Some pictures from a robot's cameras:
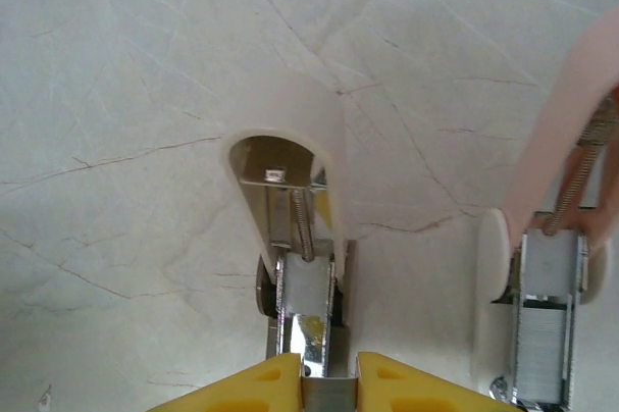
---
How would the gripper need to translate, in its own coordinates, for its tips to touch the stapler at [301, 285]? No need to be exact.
left: 0 in / up: 0 in / forward: 1 in
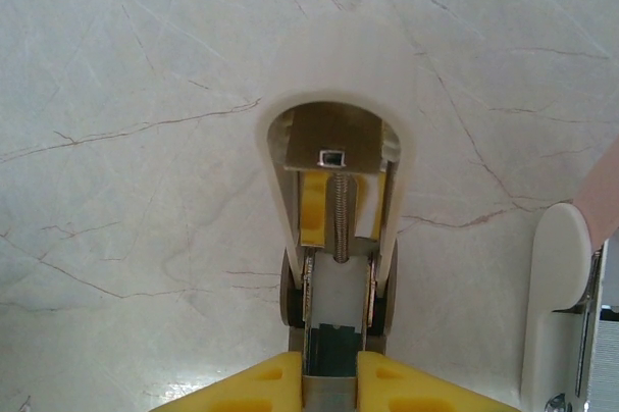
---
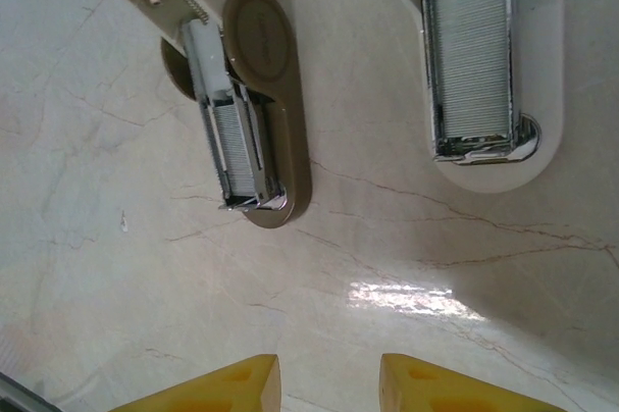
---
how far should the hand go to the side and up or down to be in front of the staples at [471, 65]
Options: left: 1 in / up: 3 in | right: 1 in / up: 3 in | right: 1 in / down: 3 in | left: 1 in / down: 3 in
right: 1 in / up: 3 in
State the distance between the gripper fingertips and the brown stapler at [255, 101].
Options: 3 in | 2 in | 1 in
3 in
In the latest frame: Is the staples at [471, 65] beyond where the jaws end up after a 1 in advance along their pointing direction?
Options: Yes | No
No
